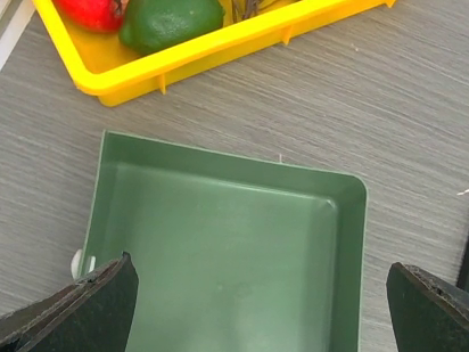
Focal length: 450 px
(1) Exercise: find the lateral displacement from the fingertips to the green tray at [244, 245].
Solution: 0.020 m left
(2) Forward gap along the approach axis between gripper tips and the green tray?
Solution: ~0.139 m
